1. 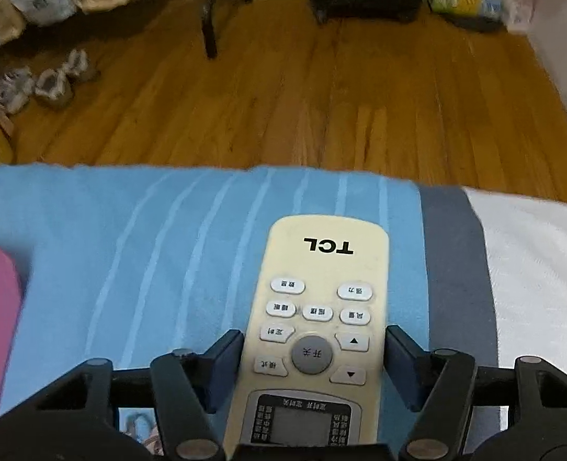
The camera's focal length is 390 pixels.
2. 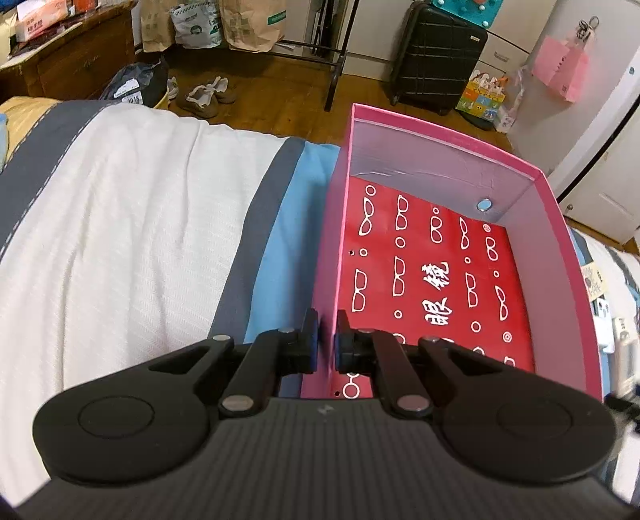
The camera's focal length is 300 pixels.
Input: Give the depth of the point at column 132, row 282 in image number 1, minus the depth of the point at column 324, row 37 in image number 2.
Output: -115.6 centimetres
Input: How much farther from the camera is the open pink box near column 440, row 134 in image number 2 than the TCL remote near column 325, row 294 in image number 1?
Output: 10.6 centimetres
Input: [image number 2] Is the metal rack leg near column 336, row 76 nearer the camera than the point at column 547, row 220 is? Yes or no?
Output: no
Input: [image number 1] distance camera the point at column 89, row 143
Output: 90.5 centimetres
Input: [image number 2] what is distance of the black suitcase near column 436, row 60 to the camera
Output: 108.3 centimetres
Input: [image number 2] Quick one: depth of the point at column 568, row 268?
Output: 20.3 centimetres
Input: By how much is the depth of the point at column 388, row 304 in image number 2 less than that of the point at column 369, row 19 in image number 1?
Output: 89.9 centimetres
